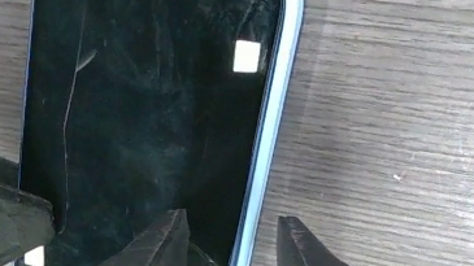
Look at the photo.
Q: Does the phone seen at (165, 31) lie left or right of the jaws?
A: Left.
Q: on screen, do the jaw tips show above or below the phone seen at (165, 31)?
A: Below.
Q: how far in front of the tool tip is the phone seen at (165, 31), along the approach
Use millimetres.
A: 35mm.
